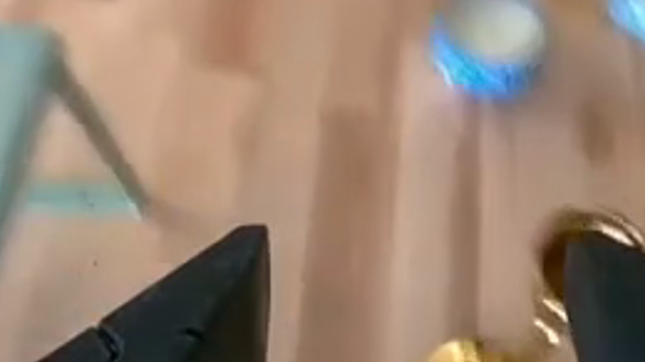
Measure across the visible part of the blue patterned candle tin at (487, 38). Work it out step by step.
Actual size ≈ 6.1 cm
Edge pixels: (435, 21), (541, 56)
Size in the image = sqrt((541 - 435)^2 + (56 - 21)^2) = 112 px
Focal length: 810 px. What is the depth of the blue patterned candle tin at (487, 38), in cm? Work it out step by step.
Distance = focal length * actual size / size in the image = 810 * 6.1 / 112 = 44.1 cm
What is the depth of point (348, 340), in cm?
38.8
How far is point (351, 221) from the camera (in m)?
0.42
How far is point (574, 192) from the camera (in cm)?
43.0
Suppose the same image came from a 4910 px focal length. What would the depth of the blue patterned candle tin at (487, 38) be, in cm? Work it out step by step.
Distance = focal length * actual size / size in the image = 4910 * 6.1 / 112 = 267.4 cm
